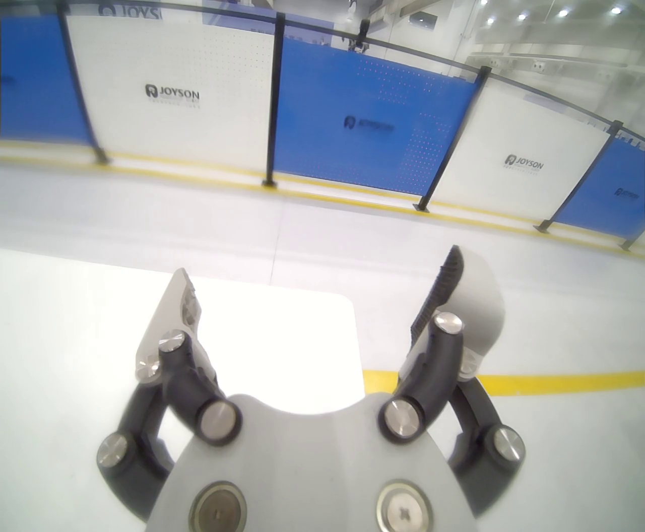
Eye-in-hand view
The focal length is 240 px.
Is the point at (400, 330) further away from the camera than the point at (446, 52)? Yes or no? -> No
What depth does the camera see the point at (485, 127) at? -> Around 1.88 m
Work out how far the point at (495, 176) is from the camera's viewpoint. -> Around 2.14 m
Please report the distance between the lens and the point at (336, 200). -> Around 2.07 m
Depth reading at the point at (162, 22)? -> Around 1.42 m
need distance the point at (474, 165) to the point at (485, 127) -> Around 0.31 m
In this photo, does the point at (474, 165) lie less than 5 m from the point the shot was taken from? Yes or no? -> Yes
